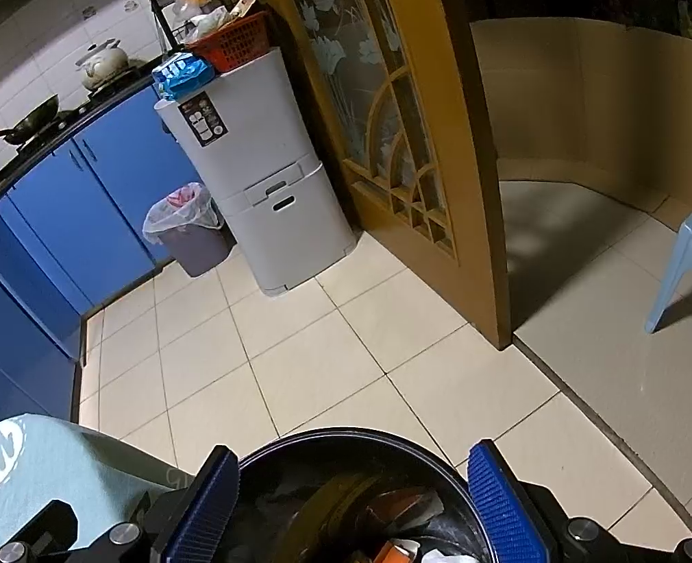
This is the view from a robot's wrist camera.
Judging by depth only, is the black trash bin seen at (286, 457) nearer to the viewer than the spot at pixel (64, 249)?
Yep

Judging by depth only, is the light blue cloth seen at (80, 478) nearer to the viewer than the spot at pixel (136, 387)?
Yep

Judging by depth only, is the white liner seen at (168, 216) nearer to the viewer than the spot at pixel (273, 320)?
Nope

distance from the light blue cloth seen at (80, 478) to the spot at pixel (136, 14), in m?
About 2.133 metres apart.

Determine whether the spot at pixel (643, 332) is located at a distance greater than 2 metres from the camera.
Nope

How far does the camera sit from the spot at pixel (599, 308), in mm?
874 millimetres from the camera.

